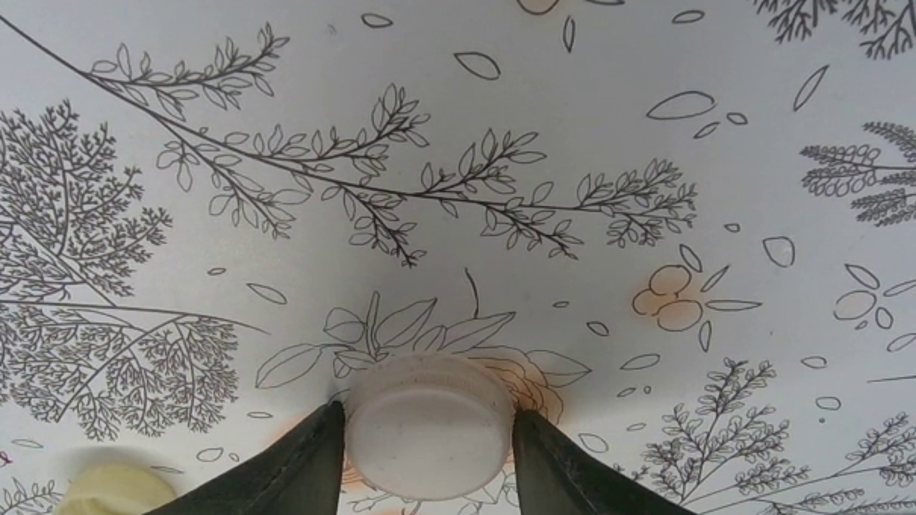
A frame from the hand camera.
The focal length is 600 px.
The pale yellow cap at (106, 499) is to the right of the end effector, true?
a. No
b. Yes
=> a
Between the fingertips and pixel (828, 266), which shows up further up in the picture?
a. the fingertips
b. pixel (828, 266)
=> b
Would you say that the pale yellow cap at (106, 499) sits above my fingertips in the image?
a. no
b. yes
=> a
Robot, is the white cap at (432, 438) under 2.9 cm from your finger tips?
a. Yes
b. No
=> a
